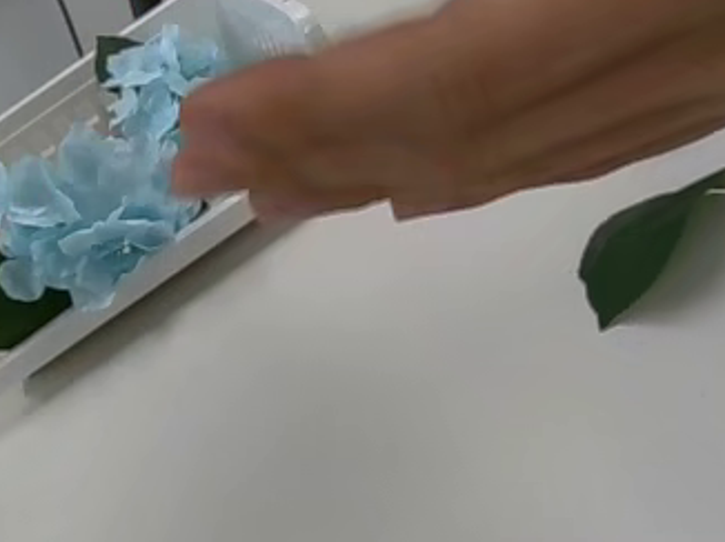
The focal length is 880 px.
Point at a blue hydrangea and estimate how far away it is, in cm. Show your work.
Position in the image: (83, 221)
Opposite edges: (73, 127), (171, 239)
Apparent span = √((171 - 73)² + (239 - 127)²) = 149 px
Real span ≈ 10.2 cm
Depth = focal length × real span / apparent span = 880 × 10.2 / 149 = 60.2 cm
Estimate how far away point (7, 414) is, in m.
0.65
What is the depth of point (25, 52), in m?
2.20
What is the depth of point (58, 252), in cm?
59.9
